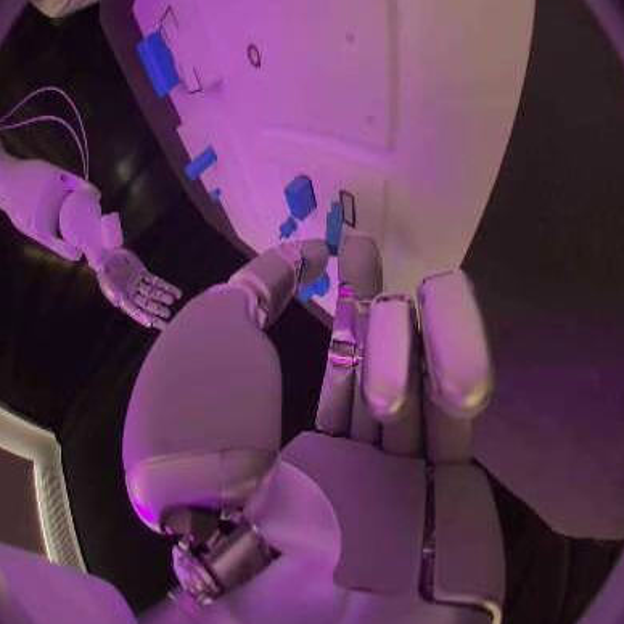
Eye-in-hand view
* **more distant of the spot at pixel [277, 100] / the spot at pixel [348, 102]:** the spot at pixel [277, 100]
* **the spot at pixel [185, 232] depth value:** 0.983 m
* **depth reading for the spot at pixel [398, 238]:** 0.127 m
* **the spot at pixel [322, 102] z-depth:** 0.093 m
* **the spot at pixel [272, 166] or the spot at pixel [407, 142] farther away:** the spot at pixel [272, 166]
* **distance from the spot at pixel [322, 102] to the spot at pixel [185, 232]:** 1.135 m
